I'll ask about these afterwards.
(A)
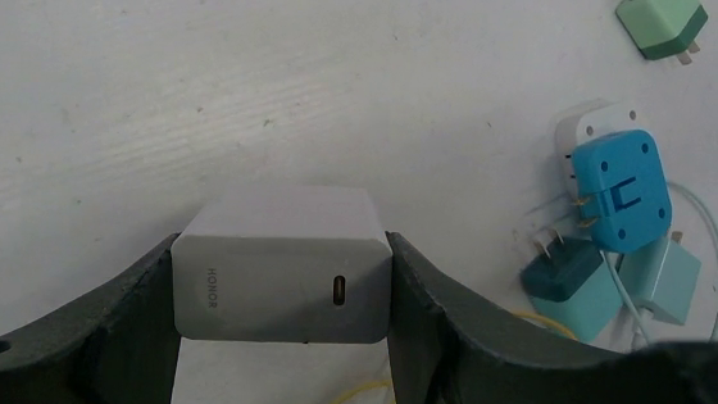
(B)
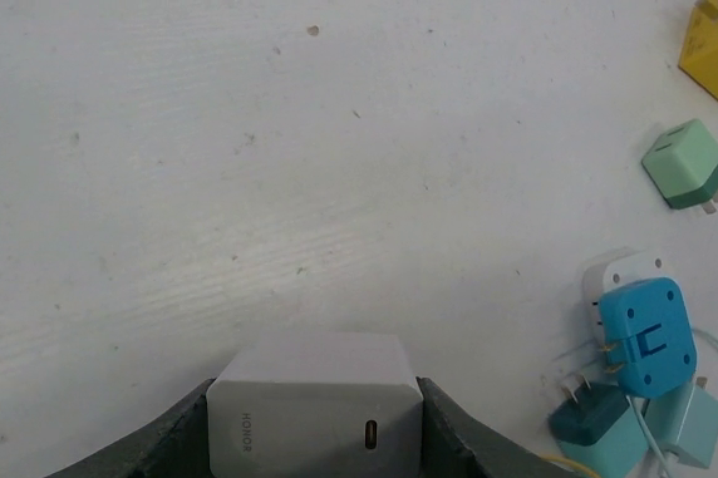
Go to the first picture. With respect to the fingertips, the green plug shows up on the right side of the frame.
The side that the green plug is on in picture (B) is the right.
